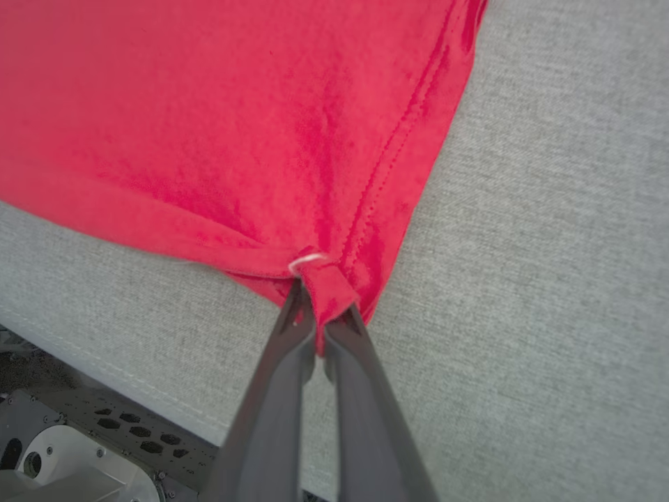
Prompt: closer to camera: the point at 108,259 or the point at 467,480?
Response: The point at 467,480.

Prompt: closer to camera: the point at 84,288 or the point at 647,332?
Response: The point at 647,332.

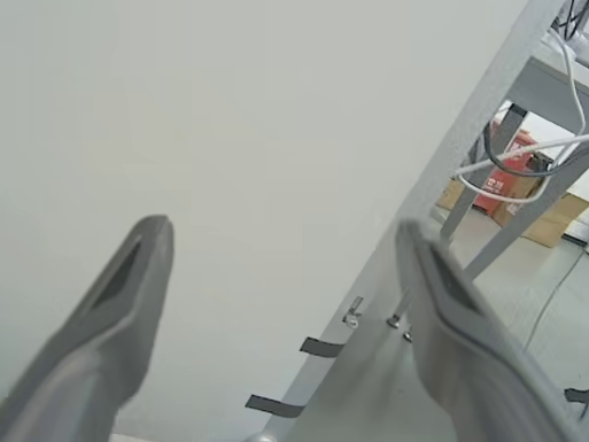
Prompt: closer to camera: the point at 504,46 or the point at 122,384?
Response: The point at 122,384.

Prompt: closer to camera: the point at 303,40 or the point at 4,377?
Response: The point at 303,40.

